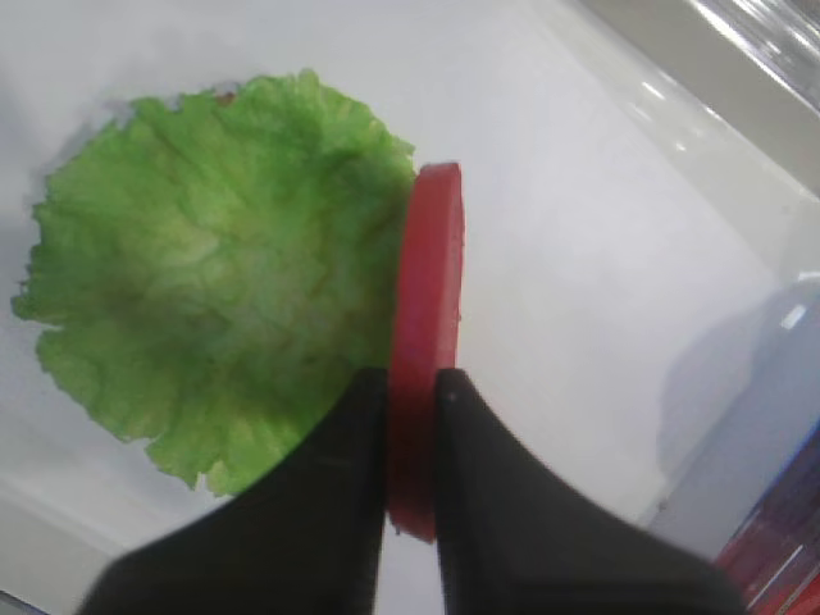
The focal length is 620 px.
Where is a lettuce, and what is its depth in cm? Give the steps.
Location: (214, 259)
Opposite edges: (76, 399), (380, 121)
Size in the image = sqrt((380 - 76)**2 + (399 - 121)**2) = 412 px
Physical size ~ 11.6 cm
Depth = focal length * physical size / size in the image = 620 * 11.6 / 412 = 17.5 cm
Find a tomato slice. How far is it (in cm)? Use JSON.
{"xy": [426, 333], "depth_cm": 10.7}
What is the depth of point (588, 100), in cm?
19.8
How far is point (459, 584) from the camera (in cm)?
7.7
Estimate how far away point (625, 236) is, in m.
0.207
